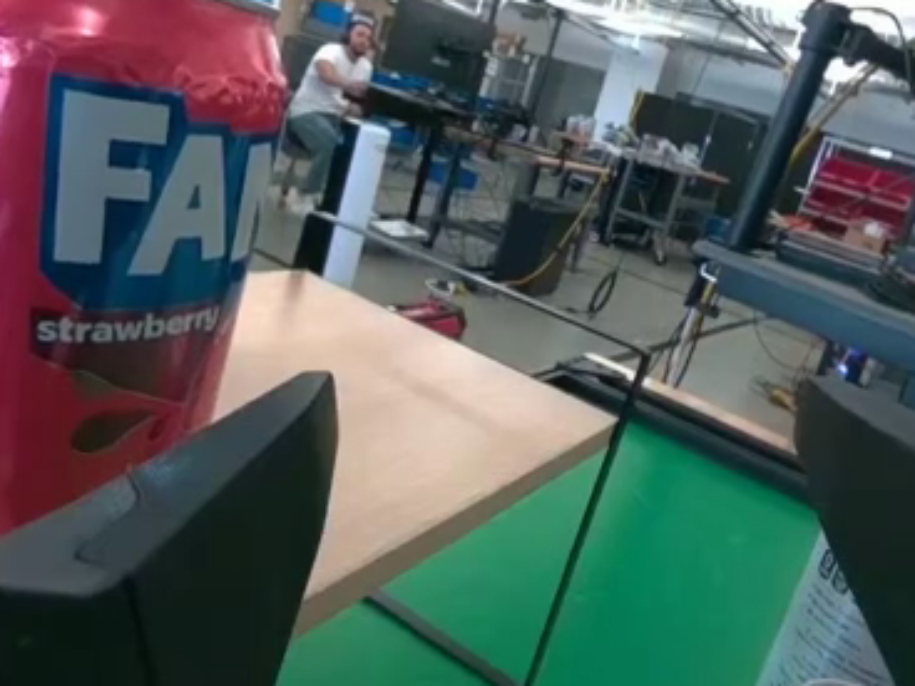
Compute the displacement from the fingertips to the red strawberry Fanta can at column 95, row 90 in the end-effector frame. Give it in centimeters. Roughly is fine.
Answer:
Left: 7 cm, up: 4 cm, forward: 3 cm
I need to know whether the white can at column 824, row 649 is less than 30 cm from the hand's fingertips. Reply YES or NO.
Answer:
YES
